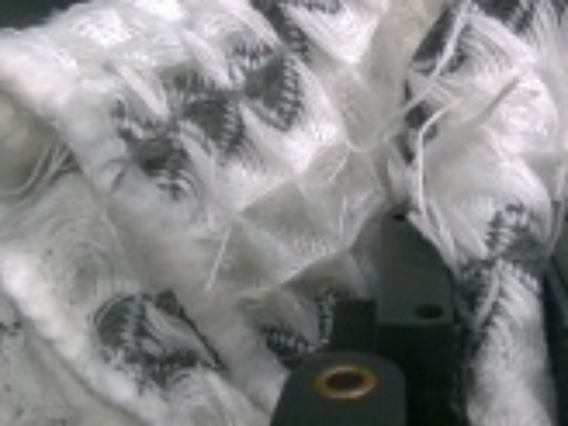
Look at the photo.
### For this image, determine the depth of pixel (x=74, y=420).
The depth of pixel (x=74, y=420) is 109 mm.

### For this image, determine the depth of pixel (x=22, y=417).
The depth of pixel (x=22, y=417) is 113 mm.

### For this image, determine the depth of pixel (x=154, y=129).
The depth of pixel (x=154, y=129) is 106 mm.

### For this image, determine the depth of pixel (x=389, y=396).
The depth of pixel (x=389, y=396) is 68 mm.

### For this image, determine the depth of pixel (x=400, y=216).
The depth of pixel (x=400, y=216) is 103 mm.

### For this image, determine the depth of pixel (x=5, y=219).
The depth of pixel (x=5, y=219) is 116 mm.

